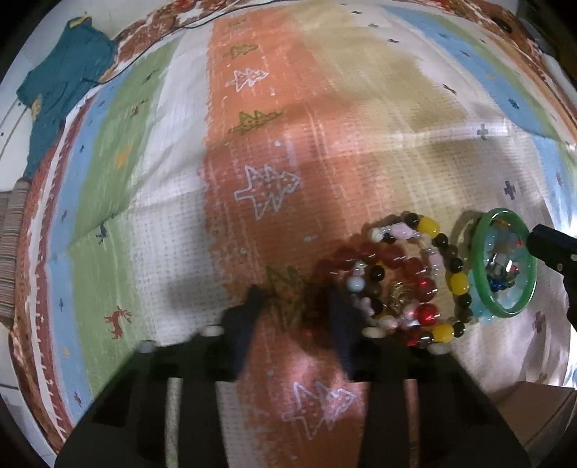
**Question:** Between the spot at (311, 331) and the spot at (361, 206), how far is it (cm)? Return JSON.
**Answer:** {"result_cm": 7.8}

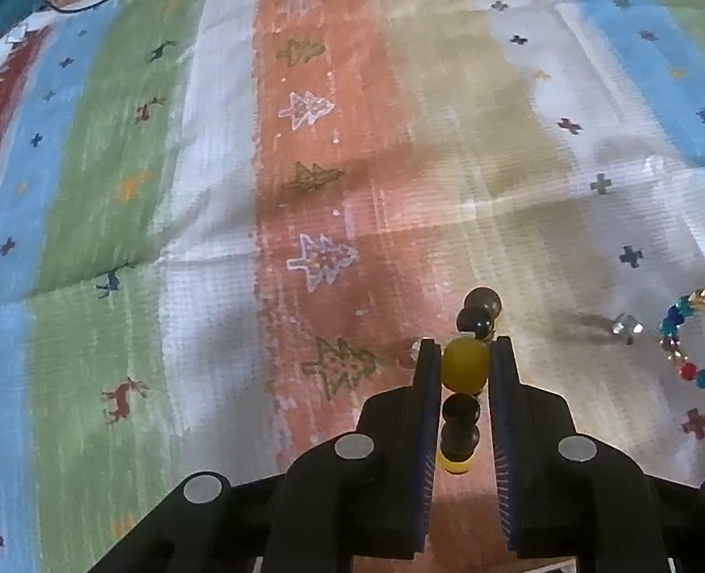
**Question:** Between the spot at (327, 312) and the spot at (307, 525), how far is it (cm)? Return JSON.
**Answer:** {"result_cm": 22.7}

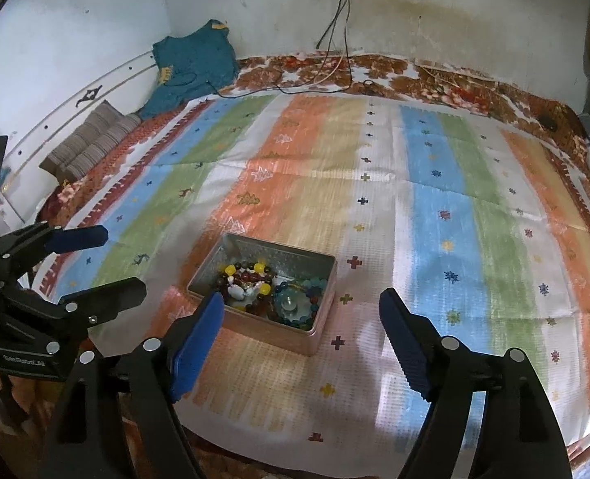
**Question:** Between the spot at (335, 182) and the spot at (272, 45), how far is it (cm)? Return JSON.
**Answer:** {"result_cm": 93.7}

